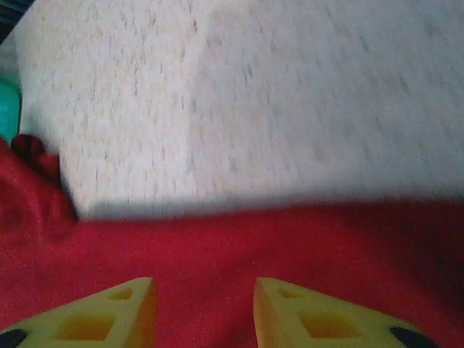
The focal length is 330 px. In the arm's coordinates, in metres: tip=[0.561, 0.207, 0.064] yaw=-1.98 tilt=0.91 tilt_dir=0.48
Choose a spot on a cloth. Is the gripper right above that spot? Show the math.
Cloth: at (392, 257)
Where the gripper would land: (288, 268)
Error right in the image ~ 0.035 m
Error up in the image ~ 0.009 m
Image right, in the arm's axes = (cos(yaw), sin(yaw)) = (cos(-1.98), sin(-1.98)) = (-0.398, -0.917)
Image up, in the arm's axes = (-sin(yaw), cos(yaw)) = (0.917, -0.398)
Move = error right * image right + error up * image up = 0.035 * (-0.398, -0.917) + 0.009 * (0.917, -0.398) = (-0.006, -0.036) m
Target = tip + move = (0.561, 0.207) + (-0.006, -0.036) = (0.555, 0.171) m
Length of the move = sqrt((-0.006)**2 + (-0.036)**2) = 0.036 m
Lined up (within 0.02 m)? 0.036 >= 0.02, so no
